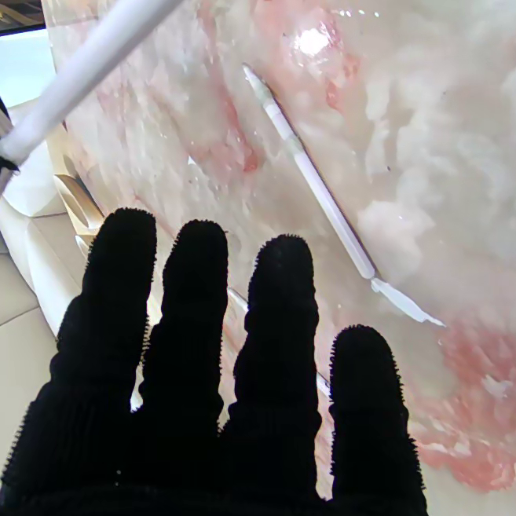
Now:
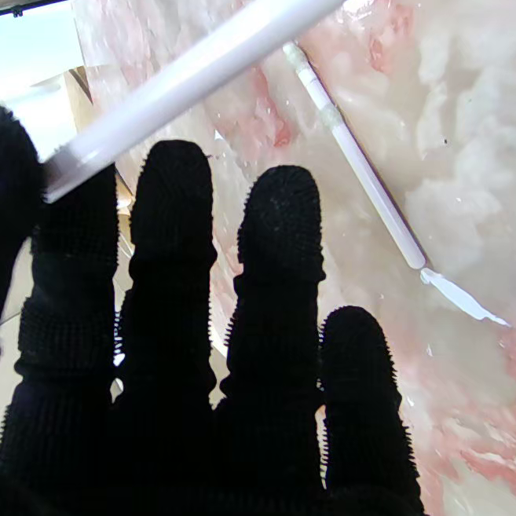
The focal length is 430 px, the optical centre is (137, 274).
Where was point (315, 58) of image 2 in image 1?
[279, 95]
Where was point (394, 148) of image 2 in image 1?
[347, 174]
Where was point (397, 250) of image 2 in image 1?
[351, 263]
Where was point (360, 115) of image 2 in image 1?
[318, 144]
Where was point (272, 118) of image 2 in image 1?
[242, 147]
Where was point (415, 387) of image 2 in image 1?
hidden
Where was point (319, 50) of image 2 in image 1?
[282, 88]
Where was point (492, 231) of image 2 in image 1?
[428, 244]
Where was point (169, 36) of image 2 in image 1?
[146, 69]
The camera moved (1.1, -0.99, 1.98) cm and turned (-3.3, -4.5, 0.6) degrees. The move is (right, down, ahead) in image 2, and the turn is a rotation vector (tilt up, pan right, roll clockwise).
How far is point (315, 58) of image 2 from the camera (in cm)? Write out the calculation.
In image 1: (279, 95)
Lens distortion: small
Corrected for the turn = (279, 95) rotated by (3.3, 4.5, -0.6) degrees = (320, 57)
Parallax in x = 320 - 315 = 5 px, too small to triangulate
Estimated depth ~ 23.1 cm
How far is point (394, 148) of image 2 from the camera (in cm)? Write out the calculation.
In image 1: (347, 174)
Lens distortion: small
Corrected for the turn = (347, 174) rotated by (3.3, 4.5, -0.6) degrees = (393, 140)
Parallax in y = 140 - 148 = -8 px, too small to triangulate
Estimated depth ~ 20.3 cm
